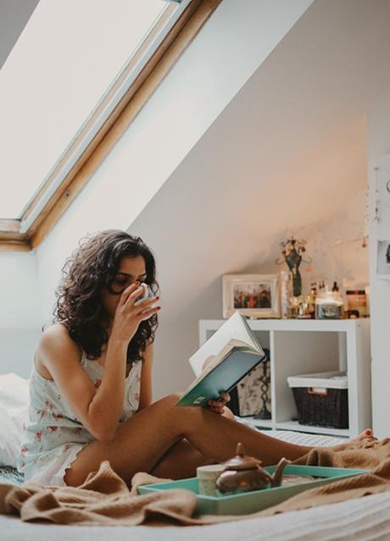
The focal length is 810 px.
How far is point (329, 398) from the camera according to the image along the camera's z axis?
3.39 metres

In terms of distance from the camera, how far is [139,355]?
2305 mm

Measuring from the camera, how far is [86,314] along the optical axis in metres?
2.14

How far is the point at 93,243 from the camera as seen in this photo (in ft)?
7.28

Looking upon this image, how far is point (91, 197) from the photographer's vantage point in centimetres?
330

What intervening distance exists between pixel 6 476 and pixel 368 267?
2.09 m

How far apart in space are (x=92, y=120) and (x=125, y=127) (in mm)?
144

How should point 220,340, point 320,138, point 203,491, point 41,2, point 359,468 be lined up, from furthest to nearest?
point 320,138 → point 41,2 → point 220,340 → point 359,468 → point 203,491

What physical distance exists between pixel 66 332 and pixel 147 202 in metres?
1.11

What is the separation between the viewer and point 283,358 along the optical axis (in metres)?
3.63

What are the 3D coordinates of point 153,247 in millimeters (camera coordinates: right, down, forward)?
(-177, -97, 3404)

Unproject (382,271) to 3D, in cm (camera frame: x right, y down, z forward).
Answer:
(74, 0, 318)

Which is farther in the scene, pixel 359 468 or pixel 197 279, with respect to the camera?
pixel 197 279

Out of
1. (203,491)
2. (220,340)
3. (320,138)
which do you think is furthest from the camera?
(320,138)

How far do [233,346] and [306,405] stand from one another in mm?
1718

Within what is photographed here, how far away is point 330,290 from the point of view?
12.8 ft

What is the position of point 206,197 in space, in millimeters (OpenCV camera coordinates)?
(46, -295, 3266)

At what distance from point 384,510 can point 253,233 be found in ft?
7.75

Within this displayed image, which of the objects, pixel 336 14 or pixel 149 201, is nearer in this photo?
pixel 336 14

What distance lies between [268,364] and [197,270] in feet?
1.82

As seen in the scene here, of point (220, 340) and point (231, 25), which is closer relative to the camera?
point (220, 340)

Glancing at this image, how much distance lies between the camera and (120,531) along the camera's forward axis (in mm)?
1249

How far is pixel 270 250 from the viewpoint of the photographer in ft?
12.8
